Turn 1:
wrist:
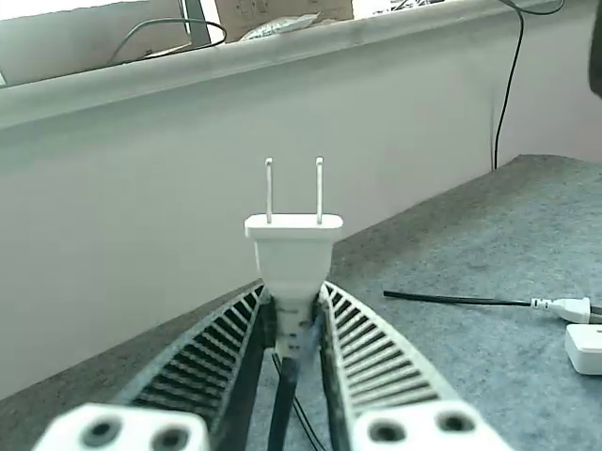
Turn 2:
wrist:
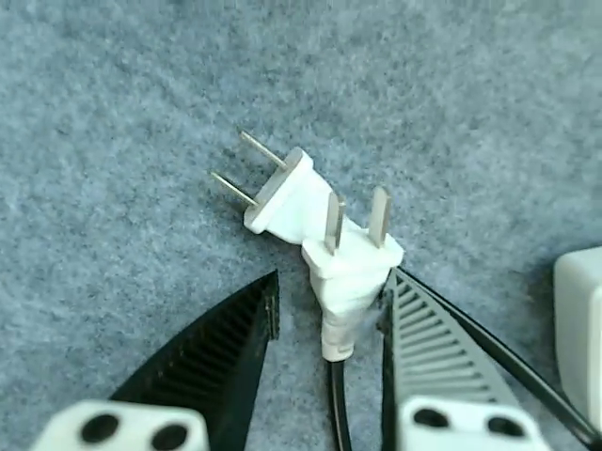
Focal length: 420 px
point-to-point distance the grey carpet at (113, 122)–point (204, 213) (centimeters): 3.5
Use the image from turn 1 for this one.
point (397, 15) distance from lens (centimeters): 51.9
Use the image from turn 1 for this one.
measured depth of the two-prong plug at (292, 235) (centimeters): 11.6
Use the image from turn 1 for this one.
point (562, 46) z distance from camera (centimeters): 71.3
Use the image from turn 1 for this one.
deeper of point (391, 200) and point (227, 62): point (391, 200)
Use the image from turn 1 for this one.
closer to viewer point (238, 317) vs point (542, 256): point (238, 317)
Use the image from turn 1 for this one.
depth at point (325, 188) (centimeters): 55.1
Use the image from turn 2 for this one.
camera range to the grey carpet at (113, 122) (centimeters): 11.8
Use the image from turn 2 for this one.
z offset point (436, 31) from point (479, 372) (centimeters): 2.2
